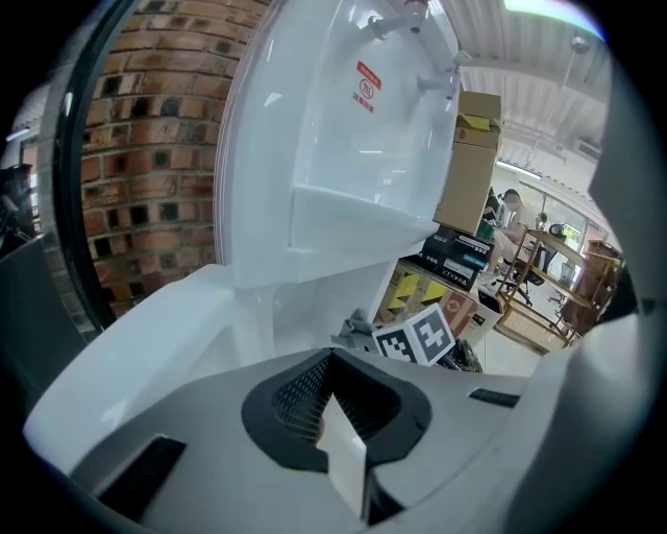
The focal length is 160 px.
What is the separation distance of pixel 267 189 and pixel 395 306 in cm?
53.3

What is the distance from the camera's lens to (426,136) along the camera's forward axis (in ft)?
0.60

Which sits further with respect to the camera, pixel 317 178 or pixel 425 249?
pixel 425 249

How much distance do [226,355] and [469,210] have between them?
0.50 m

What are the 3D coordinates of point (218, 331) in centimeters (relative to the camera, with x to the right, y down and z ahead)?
(-6.2, 3.6, 7.0)

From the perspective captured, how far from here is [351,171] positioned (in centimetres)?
13.2

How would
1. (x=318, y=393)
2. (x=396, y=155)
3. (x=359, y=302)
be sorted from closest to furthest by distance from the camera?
(x=318, y=393)
(x=396, y=155)
(x=359, y=302)

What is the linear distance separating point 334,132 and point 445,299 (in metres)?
0.48

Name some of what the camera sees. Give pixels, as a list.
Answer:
- open door (134, 345)

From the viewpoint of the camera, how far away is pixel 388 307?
1.732ft

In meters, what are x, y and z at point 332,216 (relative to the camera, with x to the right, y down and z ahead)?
(0.000, -0.028, 0.088)

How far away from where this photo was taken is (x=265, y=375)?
6.4cm

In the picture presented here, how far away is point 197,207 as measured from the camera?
300 millimetres

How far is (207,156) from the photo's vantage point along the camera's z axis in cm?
26.6

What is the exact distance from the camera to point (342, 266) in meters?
0.12

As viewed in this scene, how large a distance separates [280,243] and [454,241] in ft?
1.66

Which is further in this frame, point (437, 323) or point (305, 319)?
point (305, 319)

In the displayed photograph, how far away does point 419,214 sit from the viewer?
23.9cm
